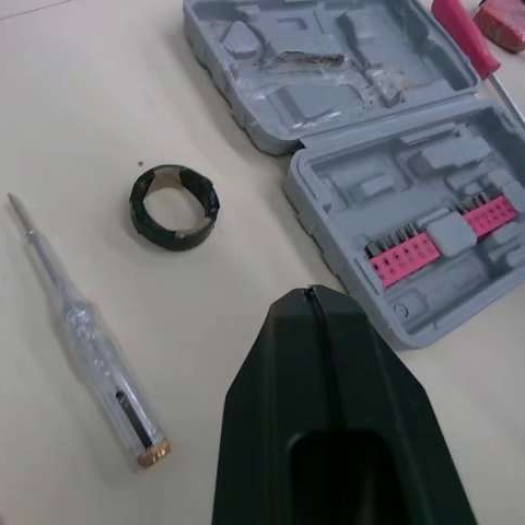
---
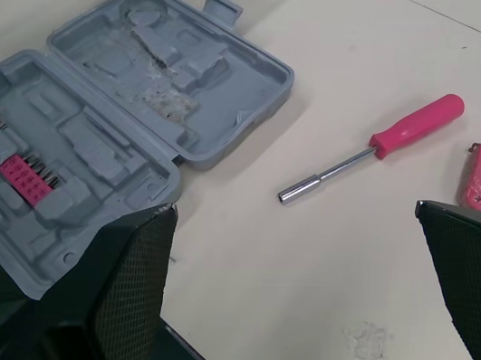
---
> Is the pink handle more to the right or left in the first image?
Right.
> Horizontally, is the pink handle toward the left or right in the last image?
Right.
